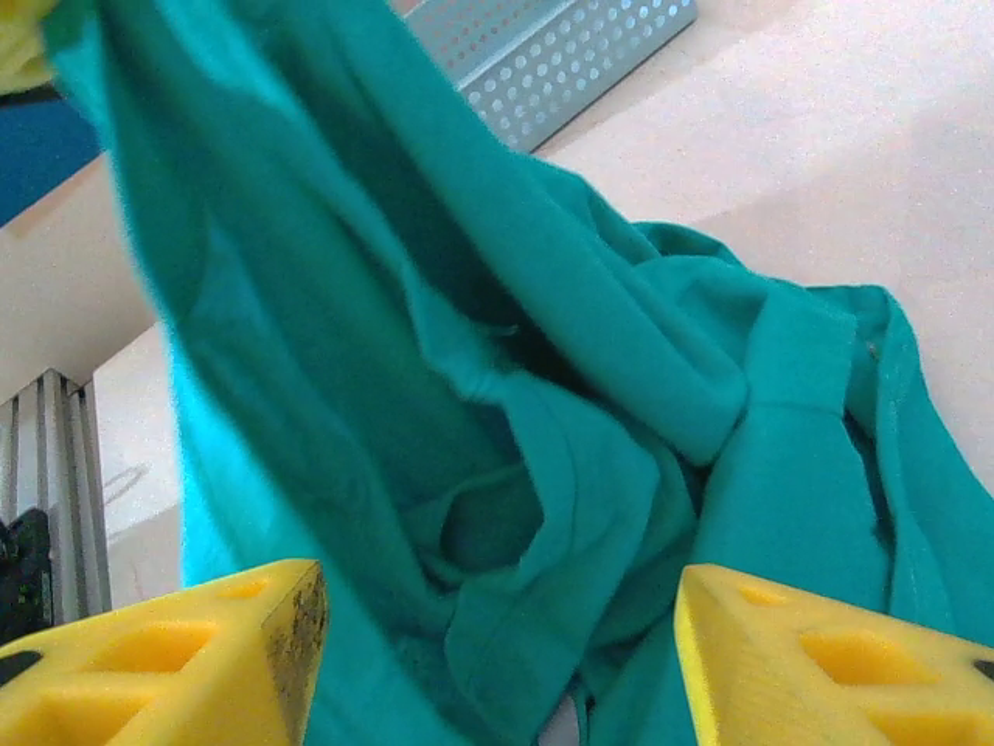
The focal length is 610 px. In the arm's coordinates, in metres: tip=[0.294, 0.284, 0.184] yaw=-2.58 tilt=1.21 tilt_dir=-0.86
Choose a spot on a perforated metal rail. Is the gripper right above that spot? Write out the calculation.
Perforated metal rail: at (544, 55)
Where the gripper would land: below the image
Offset right in the image: about -0.004 m
Offset up in the image: about 0.439 m
Image right, in the arm's axes = (cos(yaw), sin(yaw)) = (cos(-2.58), sin(-2.58)) = (-0.846, -0.533)
Image up, in the arm's axes = (-sin(yaw), cos(yaw)) = (0.533, -0.846)
Move = offset right * image right + offset up * image up = -0.004 * (-0.846, -0.533) + 0.439 * (0.533, -0.846) = (0.237, -0.369) m
New position = tip + move = (0.294, 0.284) + (0.237, -0.369) = (0.531, -0.085) m
Distance to move = sqrt(0.237^2 + (-0.369)^2) = 0.439 m
Lined up (within 0.02 m)? 0.439 >= 0.02, so no
